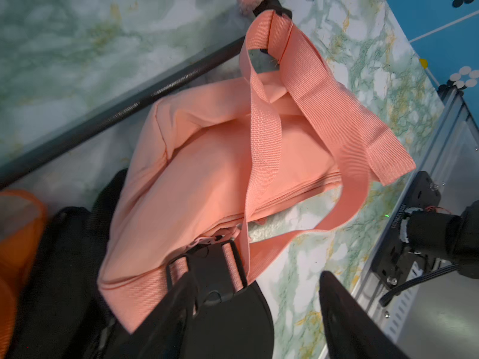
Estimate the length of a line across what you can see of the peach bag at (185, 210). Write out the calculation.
Physical span ≈ 24.4 cm
Edge pixels: (97, 281), (343, 86)
Span in pixels = √((343 − 97)² + (281 − 86)²) = 314 px
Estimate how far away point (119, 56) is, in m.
0.197
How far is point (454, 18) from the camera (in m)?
0.374
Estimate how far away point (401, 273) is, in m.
0.320
